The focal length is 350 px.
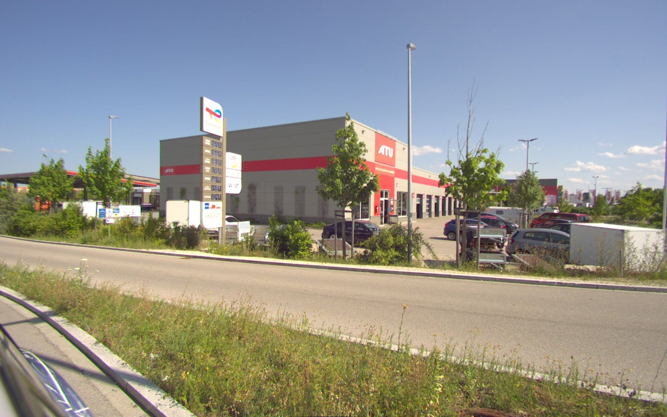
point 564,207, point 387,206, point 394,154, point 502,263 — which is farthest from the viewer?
point 564,207

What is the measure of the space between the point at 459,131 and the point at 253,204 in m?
25.6

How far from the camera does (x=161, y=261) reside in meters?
11.3

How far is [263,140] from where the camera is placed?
1289 inches

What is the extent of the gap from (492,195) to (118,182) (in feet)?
65.2

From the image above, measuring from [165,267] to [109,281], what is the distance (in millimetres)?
2000

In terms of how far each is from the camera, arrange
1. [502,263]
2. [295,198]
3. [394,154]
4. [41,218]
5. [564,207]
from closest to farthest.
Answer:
[502,263] → [41,218] → [295,198] → [394,154] → [564,207]

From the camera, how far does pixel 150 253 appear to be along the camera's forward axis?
13173 millimetres

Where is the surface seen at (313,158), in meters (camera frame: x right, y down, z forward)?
(-1.26, -4.08, 29.90)

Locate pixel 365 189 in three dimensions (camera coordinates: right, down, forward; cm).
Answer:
(134, -63, 1251)

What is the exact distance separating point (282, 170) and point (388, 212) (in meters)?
12.3

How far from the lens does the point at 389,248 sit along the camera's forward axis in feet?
37.0

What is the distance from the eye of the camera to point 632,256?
30.4ft

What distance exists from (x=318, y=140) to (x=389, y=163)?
10.4m

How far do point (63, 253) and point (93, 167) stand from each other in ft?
23.8

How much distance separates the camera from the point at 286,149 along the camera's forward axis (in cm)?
3134

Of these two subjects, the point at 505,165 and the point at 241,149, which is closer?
the point at 505,165

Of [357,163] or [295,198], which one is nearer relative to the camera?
[357,163]

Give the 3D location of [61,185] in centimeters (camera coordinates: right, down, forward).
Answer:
(-1895, -152, 2459)

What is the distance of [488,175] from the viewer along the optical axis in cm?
1020

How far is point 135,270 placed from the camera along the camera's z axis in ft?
31.2

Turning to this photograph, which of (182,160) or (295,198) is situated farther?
(182,160)

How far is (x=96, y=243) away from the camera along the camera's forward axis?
16276 mm
